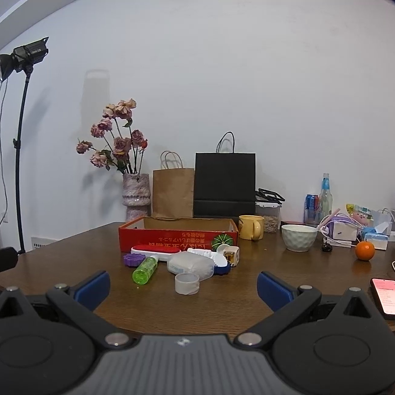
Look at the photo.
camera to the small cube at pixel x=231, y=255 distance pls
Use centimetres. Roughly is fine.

51 centimetres

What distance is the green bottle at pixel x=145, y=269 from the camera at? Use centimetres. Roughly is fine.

42 centimetres

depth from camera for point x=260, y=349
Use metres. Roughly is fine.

0.05 metres

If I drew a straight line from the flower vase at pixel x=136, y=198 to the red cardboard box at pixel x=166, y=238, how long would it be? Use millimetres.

453 millimetres

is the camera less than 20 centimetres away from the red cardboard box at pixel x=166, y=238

no

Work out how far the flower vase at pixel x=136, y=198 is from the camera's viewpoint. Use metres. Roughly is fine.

0.98 metres

